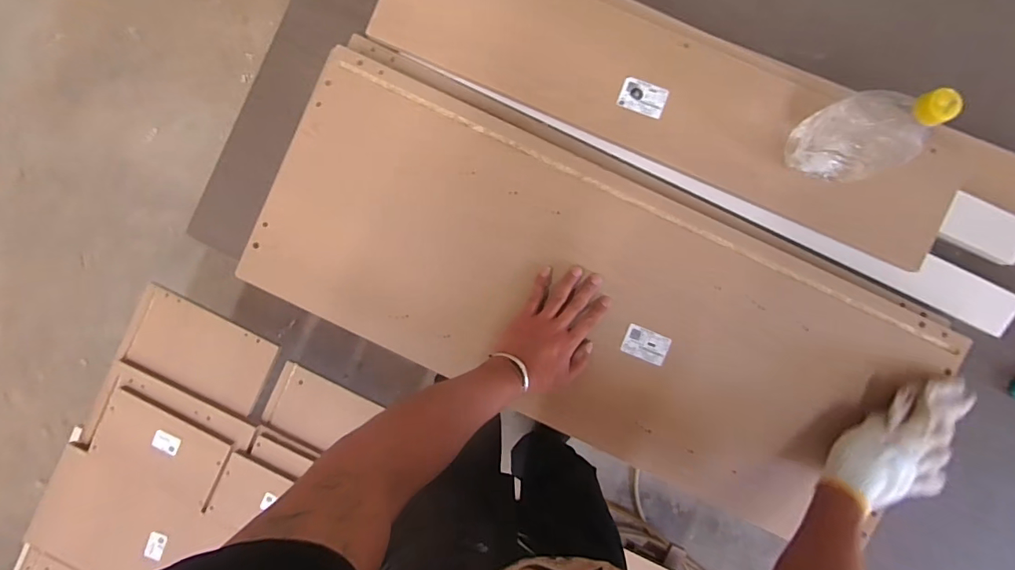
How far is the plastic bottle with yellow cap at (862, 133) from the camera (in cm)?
53.8
